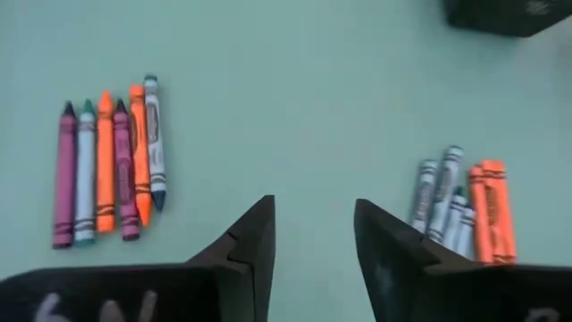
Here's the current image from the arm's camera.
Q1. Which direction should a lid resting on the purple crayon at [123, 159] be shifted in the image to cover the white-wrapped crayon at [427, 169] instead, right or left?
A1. right

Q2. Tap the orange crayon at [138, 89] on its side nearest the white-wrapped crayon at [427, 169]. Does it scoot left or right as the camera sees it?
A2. left

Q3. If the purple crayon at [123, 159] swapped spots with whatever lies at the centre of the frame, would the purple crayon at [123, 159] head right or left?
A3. right

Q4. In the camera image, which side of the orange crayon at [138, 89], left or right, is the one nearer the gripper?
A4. right

